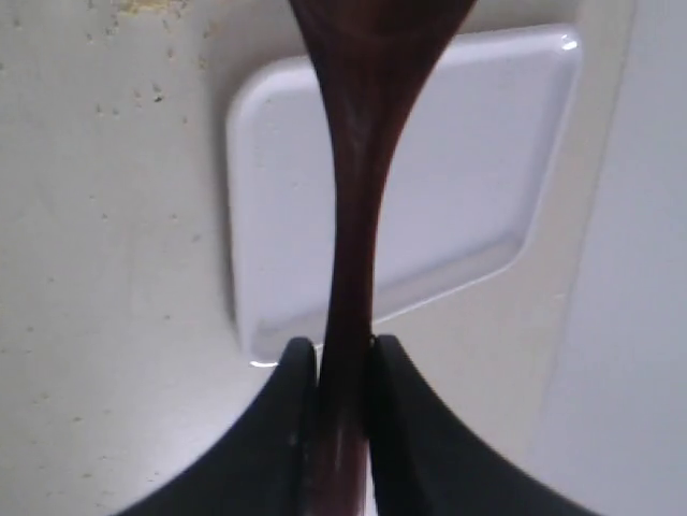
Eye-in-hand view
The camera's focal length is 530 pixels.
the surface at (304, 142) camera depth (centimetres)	28.6
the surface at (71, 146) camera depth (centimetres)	22.3
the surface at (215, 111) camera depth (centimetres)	25.1
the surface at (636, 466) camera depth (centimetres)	53.7
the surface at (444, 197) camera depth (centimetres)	37.5
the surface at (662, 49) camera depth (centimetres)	38.4
